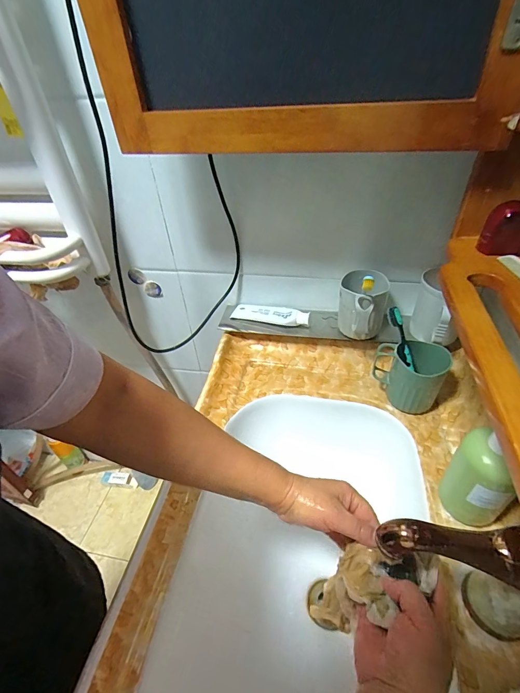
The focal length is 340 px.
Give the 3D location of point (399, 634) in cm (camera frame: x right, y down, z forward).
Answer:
(11.1, 23.0, 26.8)

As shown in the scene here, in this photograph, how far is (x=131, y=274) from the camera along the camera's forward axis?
76.8 cm

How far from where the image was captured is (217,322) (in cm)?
78.1

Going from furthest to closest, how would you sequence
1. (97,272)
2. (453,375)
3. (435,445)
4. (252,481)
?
(97,272) → (453,375) → (435,445) → (252,481)

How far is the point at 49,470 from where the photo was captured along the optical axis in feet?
4.575

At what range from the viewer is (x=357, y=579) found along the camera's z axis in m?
0.339

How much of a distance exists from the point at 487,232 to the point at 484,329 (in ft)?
0.644

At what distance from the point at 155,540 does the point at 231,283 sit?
486 millimetres

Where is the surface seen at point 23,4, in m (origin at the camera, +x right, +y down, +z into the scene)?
(-0.322, -0.466, 0.457)

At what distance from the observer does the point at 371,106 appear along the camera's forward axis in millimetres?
374

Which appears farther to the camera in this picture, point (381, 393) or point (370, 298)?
point (381, 393)

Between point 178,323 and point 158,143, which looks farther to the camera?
point 178,323

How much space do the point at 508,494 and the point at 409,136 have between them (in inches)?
16.89

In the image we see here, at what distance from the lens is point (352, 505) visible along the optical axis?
1.217 ft

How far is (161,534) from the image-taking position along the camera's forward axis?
44.0cm

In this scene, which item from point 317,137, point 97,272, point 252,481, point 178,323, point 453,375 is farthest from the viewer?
point 178,323

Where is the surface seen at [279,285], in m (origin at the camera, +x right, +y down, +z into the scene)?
(0.043, -0.131, 0.715)

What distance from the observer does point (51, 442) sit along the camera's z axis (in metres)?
1.285

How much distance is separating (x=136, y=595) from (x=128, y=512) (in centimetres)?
104.0

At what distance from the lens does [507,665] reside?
346mm

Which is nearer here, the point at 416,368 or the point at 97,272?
the point at 416,368

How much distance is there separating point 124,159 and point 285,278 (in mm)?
368

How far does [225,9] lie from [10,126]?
1.712 feet
